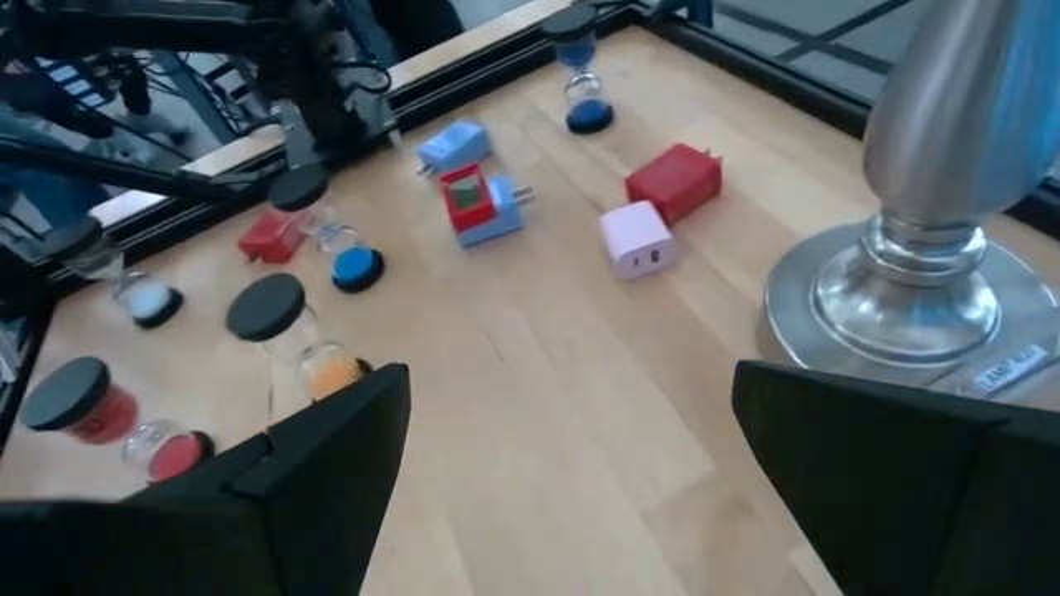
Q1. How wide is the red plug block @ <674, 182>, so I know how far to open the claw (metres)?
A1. Something like 0.059 metres.

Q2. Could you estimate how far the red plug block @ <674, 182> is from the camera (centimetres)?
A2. 38.5 centimetres or so.

